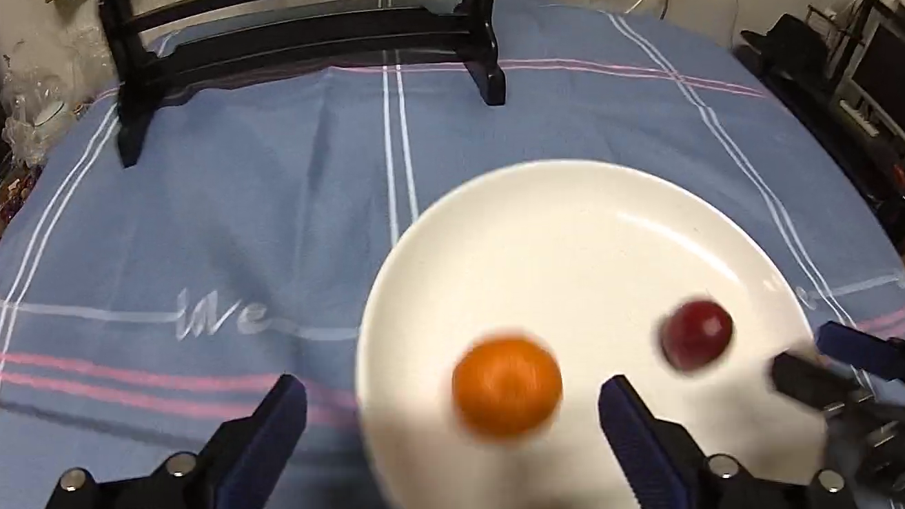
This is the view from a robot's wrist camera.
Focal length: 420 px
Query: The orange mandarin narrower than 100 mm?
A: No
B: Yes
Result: B
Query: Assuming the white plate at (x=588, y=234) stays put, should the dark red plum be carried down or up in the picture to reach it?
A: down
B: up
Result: B
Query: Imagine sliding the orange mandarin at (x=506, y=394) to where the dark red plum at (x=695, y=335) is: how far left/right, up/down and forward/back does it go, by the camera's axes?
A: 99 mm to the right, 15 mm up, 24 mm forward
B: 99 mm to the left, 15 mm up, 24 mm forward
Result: A
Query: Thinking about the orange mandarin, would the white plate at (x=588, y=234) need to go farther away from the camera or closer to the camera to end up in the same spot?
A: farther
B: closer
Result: B
